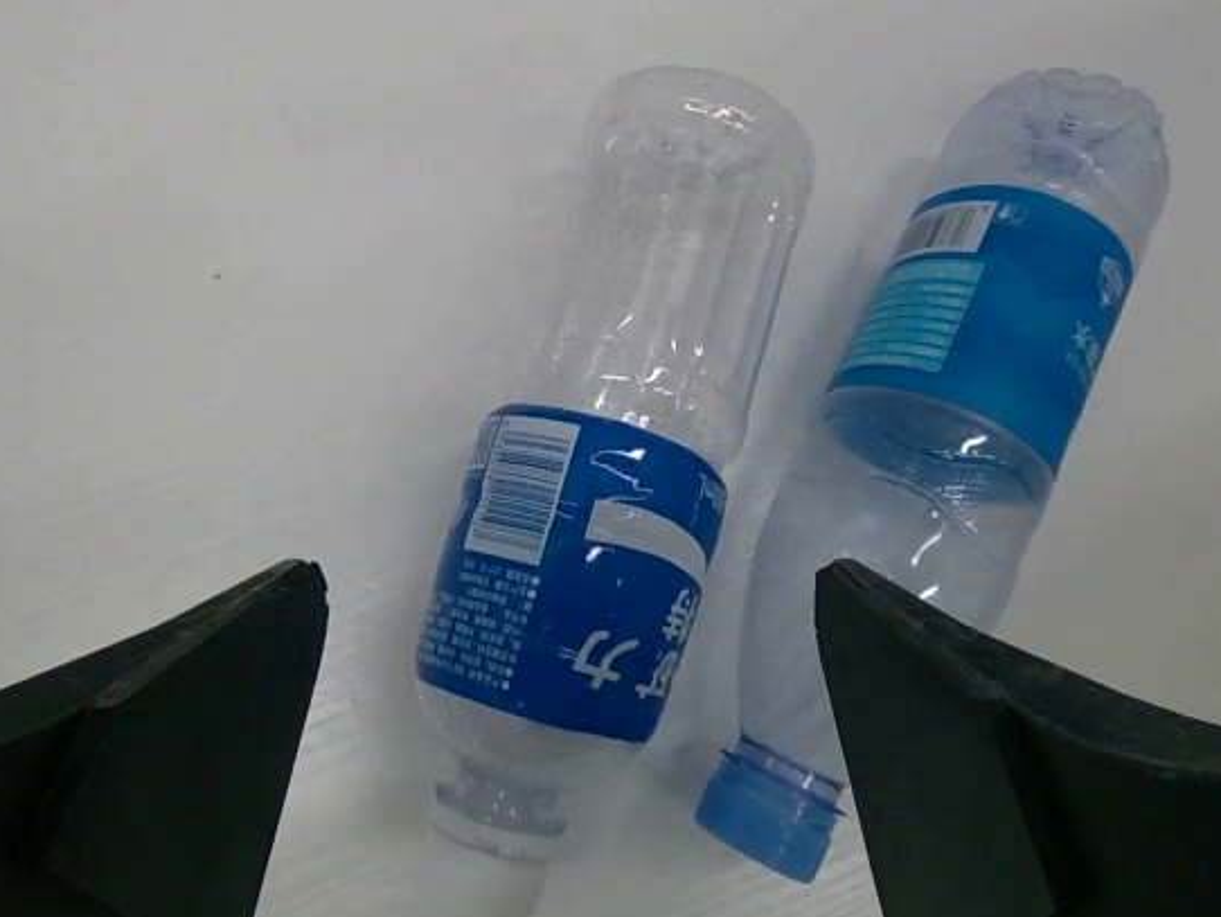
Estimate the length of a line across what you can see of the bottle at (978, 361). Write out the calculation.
Actual size ≈ 22.1 cm
Edge pixels: (748, 855), (1110, 79)
Apparent size = √((1110 - 748)² + (855 - 79)²) = 856 px
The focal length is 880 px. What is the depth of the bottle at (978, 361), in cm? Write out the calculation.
Distance = focal length × actual size / apparent size = 880 × 22.1 / 856 = 22.7 cm
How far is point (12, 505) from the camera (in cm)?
23.5
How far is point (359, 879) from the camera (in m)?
0.228
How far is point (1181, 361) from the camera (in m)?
0.285
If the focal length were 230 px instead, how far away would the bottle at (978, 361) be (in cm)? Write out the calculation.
Distance = focal length × actual size / apparent size = 230 × 22.1 / 856 = 5.9 cm
